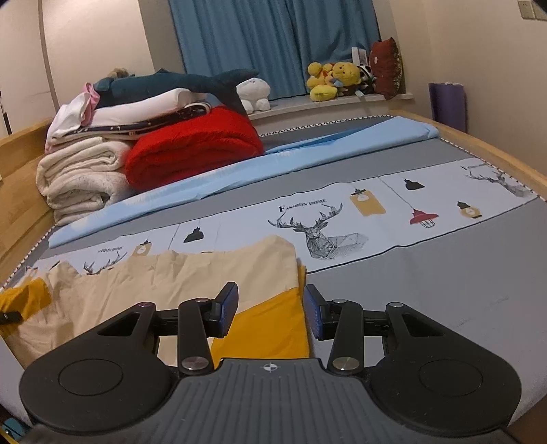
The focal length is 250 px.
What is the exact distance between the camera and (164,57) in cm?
134.0

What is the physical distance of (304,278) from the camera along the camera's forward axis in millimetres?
433

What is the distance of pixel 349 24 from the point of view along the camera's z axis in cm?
156.6

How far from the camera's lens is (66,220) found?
3.327ft

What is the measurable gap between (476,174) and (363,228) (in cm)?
47.3

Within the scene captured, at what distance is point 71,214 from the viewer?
1.01m

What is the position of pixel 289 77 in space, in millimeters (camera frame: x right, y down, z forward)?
(134, -1240, 1815)

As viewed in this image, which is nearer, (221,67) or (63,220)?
(63,220)

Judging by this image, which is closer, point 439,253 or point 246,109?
point 439,253

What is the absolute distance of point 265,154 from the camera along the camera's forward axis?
105.2 cm

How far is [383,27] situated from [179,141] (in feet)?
4.89

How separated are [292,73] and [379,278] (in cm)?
194.0

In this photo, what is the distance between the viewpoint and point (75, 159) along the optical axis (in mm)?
922

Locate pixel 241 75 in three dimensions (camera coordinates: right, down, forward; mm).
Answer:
(-134, -650, 933)

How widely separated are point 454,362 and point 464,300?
1.208 ft

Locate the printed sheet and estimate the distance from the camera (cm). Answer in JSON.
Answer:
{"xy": [427, 191], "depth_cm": 58.7}

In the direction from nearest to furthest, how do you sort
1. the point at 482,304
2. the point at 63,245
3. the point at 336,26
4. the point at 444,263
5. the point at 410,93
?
the point at 482,304, the point at 444,263, the point at 63,245, the point at 410,93, the point at 336,26

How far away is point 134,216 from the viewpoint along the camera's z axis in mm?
876
